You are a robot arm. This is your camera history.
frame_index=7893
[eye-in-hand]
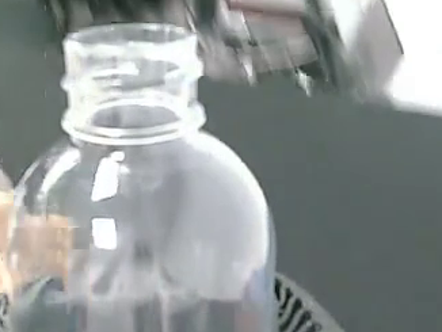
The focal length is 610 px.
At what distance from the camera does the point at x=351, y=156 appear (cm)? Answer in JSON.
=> {"result_cm": 42.9}
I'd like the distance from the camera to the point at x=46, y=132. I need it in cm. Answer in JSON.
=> {"result_cm": 39.2}
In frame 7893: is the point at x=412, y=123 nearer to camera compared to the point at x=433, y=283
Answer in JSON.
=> {"result": false}
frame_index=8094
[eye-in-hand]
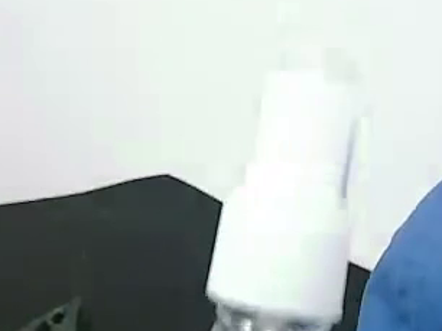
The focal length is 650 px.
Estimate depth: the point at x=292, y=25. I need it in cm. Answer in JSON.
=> {"result_cm": 51.3}
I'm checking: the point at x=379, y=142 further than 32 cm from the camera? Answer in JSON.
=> {"result": true}
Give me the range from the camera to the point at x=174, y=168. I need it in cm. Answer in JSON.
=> {"result_cm": 62.8}
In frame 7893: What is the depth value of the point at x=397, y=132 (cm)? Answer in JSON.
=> {"result_cm": 45.1}
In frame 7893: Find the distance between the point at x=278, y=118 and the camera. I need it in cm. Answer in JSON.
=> {"result_cm": 43.8}
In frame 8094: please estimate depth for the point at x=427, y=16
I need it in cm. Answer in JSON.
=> {"result_cm": 44.2}
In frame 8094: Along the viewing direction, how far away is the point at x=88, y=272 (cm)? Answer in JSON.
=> {"result_cm": 38.0}
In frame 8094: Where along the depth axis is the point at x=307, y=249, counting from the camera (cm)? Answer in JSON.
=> {"result_cm": 11.3}
